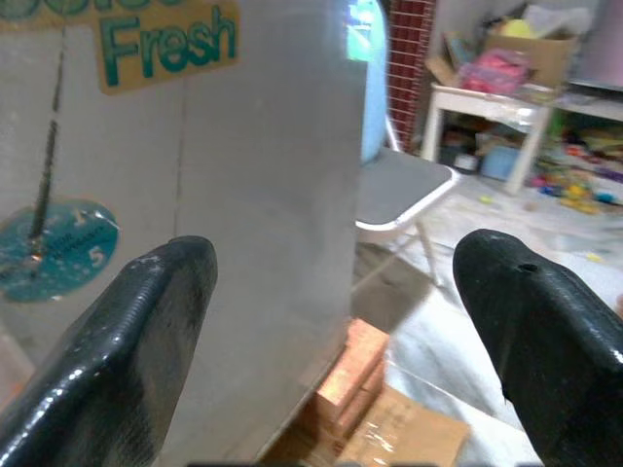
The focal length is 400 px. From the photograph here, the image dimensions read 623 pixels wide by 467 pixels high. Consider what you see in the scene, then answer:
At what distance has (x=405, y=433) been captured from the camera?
0.86 m

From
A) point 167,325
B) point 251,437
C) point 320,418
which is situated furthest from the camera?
point 320,418

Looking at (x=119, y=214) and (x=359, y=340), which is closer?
(x=119, y=214)

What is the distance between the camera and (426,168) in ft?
3.36

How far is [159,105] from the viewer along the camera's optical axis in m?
0.27

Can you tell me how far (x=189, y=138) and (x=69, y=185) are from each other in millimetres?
93

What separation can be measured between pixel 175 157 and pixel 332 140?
9.31 inches

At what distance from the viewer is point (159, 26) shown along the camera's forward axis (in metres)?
0.25

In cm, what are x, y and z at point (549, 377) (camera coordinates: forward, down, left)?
(6.8, 2.5, -4.0)

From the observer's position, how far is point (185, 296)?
79 mm

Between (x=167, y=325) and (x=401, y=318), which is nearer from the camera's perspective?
(x=167, y=325)

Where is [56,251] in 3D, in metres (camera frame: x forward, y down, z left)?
(0.244, 0.012, 0.161)

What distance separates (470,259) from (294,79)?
33.3 cm

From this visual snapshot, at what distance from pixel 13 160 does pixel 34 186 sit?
18 mm

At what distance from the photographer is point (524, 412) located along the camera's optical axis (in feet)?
0.25

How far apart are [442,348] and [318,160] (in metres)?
0.77

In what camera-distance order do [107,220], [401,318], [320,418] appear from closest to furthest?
[107,220], [320,418], [401,318]

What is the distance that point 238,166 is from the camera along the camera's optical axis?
0.36 m

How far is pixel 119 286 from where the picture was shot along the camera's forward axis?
2.74 inches

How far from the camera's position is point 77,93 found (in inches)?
8.76

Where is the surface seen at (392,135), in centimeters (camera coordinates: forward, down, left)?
(114.3, -27.7, -22.1)

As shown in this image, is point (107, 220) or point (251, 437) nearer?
point (107, 220)

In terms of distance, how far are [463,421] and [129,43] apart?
3.180 ft
